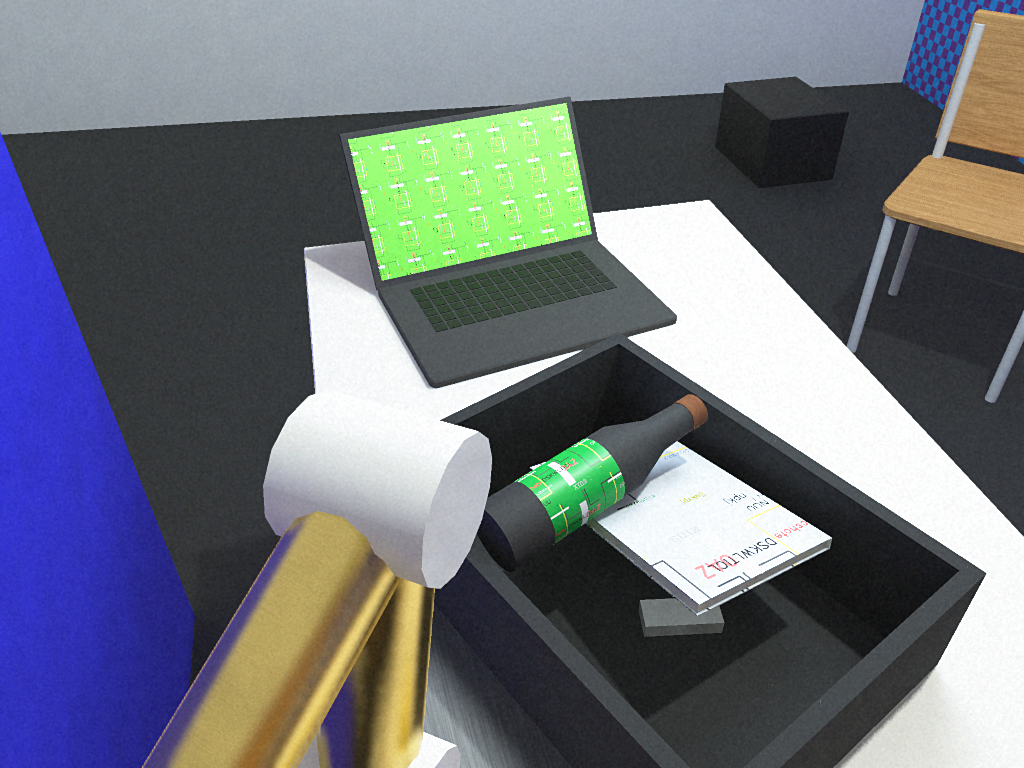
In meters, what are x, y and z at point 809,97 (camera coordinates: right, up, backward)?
(1.165, 1.122, -3.268)

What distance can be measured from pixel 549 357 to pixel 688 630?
41.7 cm

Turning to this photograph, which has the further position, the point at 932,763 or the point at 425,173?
the point at 425,173

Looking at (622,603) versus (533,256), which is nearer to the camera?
(622,603)

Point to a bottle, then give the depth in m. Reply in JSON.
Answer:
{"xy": [580, 483], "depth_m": 0.672}

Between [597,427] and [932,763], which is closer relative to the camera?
[932,763]

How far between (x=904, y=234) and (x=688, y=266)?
2124mm

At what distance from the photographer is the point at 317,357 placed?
1.05 m

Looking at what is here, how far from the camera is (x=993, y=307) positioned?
2600mm

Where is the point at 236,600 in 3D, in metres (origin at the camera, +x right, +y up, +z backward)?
(-0.580, -0.456, -1.756)

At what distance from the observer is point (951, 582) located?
0.62 metres

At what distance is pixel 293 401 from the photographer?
2.27m

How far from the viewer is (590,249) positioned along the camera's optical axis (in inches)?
48.52

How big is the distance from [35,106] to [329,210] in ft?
5.37

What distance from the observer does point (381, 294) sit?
114.1 cm

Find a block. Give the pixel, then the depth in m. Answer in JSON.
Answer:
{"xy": [677, 619], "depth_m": 0.718}

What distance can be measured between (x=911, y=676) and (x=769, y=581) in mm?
147

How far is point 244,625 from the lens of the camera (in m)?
0.33

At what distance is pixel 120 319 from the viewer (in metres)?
2.59
